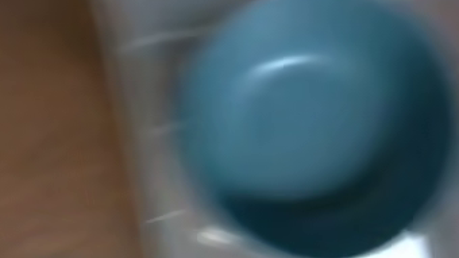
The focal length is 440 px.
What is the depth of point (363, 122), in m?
0.323
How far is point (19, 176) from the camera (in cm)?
31.4
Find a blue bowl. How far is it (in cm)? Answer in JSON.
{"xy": [319, 108], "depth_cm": 33.3}
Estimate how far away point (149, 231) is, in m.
0.330
